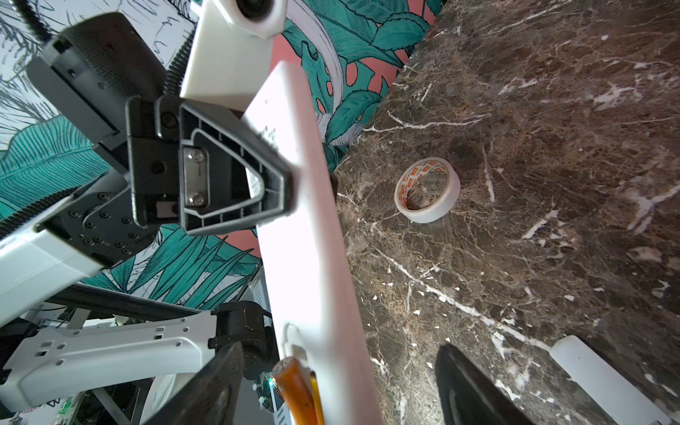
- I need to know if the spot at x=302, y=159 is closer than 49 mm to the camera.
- no
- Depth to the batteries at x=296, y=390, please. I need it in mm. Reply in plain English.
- Its depth is about 96 mm.
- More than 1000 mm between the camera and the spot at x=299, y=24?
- no
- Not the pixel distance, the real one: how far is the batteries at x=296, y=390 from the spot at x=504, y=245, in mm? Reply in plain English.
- I get 262 mm.
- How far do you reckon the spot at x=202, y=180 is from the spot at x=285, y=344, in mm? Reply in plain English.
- About 89 mm apart.
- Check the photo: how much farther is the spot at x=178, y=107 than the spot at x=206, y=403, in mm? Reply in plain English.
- It's 52 mm farther away.
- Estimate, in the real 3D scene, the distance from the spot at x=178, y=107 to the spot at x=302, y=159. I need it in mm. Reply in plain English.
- Somewhere around 78 mm.
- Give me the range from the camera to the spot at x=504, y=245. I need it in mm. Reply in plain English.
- Its depth is about 261 mm.
